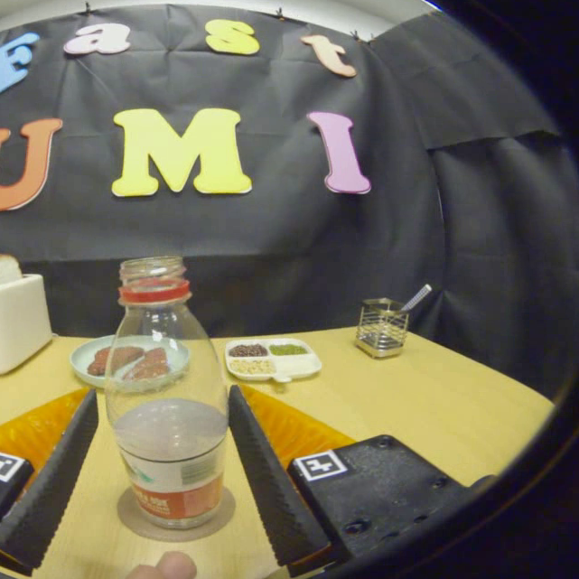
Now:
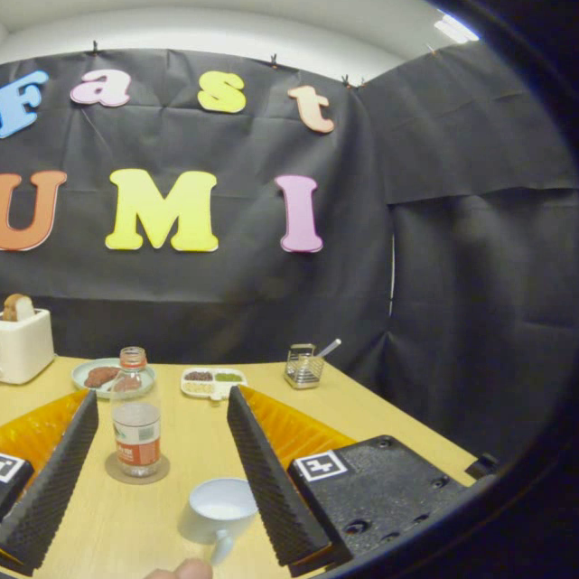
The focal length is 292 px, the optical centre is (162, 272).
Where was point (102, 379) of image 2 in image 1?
[115, 363]
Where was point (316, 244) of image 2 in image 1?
[364, 185]
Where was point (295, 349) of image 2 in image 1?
[370, 305]
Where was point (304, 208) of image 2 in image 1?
[344, 145]
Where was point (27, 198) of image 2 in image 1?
[17, 151]
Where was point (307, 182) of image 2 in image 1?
[342, 119]
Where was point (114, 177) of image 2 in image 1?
[118, 118]
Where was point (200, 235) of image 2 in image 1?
[229, 174]
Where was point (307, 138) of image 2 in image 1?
[331, 81]
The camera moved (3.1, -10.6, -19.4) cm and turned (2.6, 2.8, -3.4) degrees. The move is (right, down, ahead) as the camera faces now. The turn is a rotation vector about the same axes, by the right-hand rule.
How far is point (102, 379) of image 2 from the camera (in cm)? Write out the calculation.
In image 1: (115, 363)
Lens distortion: too large to triangulate
Estimated depth ≈ 66.1 cm
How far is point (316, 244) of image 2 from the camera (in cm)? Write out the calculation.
In image 1: (364, 185)
Lens distortion: too large to triangulate
Estimated depth ≈ 88.2 cm
